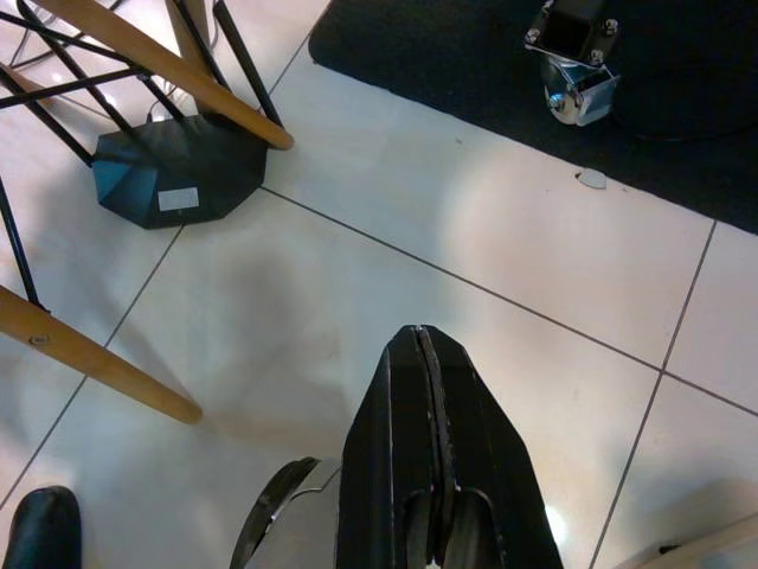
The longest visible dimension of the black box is 24.7 centimetres.
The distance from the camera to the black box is 65.2 centimetres.
